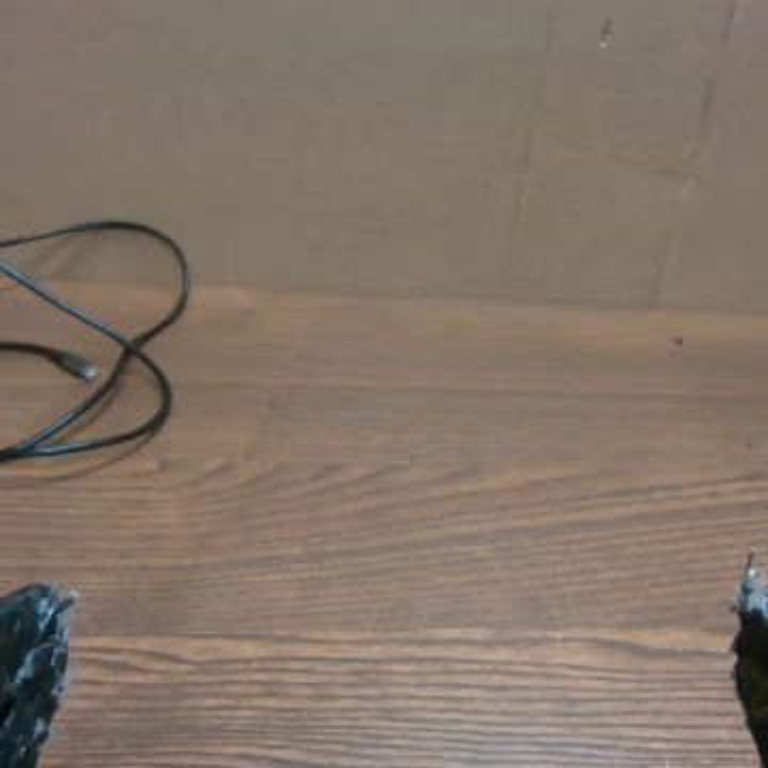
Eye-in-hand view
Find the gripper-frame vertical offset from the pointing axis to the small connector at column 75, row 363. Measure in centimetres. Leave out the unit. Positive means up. -12.1
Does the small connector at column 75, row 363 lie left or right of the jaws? left
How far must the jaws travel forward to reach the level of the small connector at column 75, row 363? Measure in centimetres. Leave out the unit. 35.5
